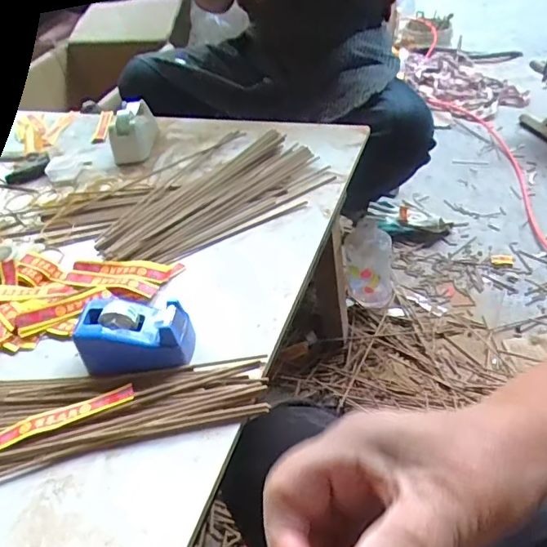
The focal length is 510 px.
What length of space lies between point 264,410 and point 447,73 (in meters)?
1.79

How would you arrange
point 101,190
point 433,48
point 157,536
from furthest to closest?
point 433,48, point 101,190, point 157,536

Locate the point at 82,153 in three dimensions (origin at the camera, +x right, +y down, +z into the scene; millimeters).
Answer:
(-316, -198, 848)

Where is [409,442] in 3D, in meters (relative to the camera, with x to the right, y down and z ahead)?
(0.051, 0.063, 0.192)

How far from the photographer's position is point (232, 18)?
6.026 ft

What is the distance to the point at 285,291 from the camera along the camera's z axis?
0.54 meters

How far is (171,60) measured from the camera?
1.04m

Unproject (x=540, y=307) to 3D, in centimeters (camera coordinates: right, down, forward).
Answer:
(52.7, 6.7, 101.3)

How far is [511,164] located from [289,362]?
91.6 cm

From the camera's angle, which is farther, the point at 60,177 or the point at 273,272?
the point at 60,177

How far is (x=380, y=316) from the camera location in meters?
1.04

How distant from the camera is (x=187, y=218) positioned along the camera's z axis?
2.169 ft

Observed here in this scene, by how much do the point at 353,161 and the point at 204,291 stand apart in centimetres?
29.9

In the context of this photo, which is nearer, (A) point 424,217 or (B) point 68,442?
(B) point 68,442

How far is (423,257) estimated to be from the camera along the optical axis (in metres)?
1.18

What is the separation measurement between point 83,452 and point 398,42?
7.279 ft

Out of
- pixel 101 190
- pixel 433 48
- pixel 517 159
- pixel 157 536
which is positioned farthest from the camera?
pixel 433 48

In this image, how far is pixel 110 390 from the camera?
0.46 m

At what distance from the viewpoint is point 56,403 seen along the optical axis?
461 millimetres

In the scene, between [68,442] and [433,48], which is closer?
[68,442]

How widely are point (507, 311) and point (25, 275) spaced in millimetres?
865

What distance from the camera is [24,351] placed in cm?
51.9

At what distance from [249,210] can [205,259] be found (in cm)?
10.9
